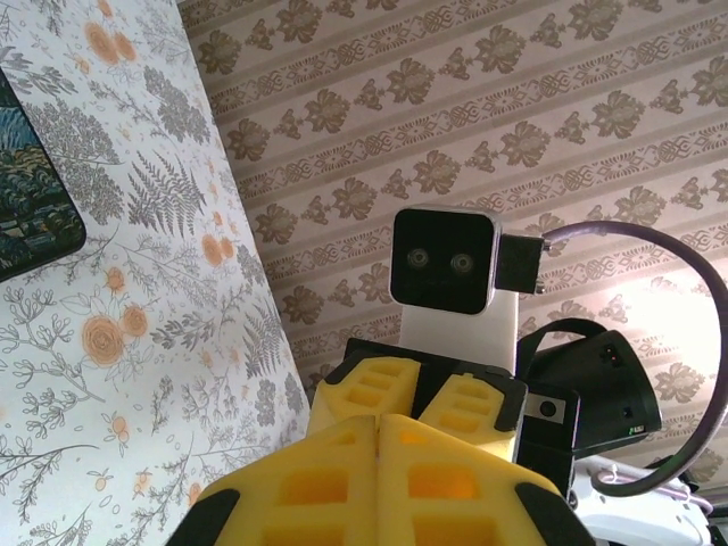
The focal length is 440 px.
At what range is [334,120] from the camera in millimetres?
690

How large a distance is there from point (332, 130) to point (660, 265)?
21.33 inches

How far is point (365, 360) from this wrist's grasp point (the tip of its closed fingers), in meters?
0.07

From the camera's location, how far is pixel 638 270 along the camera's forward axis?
67.0 centimetres

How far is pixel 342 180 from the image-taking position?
0.70 meters

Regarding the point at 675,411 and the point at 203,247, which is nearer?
the point at 203,247

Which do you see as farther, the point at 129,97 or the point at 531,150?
the point at 531,150

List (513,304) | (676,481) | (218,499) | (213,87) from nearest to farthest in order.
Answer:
(218,499) → (513,304) → (676,481) → (213,87)

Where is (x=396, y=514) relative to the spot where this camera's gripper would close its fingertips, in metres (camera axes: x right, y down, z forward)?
(0.002, -0.003, -0.036)

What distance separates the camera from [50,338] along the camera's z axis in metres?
0.30

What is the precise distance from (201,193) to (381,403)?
49.7cm

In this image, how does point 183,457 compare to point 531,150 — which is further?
point 531,150

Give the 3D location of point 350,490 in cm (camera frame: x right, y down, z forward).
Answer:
(-0.2, 3.2, 6.4)

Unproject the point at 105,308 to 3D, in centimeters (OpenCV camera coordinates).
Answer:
(-21.0, 2.8, 35.1)

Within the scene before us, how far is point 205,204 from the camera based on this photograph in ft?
1.83

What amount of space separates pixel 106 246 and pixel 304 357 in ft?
1.43

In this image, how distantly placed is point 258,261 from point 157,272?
0.802 ft

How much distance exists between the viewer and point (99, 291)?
35.1 cm

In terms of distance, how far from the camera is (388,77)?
66.9 centimetres

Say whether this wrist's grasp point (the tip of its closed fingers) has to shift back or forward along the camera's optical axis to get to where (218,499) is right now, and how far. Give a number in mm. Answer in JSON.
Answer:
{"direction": "back", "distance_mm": 33}

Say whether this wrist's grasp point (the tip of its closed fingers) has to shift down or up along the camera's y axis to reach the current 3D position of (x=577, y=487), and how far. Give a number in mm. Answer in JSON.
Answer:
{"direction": "down", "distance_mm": 118}

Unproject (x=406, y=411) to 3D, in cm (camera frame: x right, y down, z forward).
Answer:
(1.3, 4.6, 14.9)

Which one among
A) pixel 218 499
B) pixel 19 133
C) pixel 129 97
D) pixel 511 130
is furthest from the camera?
pixel 511 130

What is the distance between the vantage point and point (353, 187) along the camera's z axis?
70.3 centimetres

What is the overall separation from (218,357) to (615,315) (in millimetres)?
585

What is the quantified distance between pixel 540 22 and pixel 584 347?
0.57 meters

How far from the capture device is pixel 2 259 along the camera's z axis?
0.19 metres
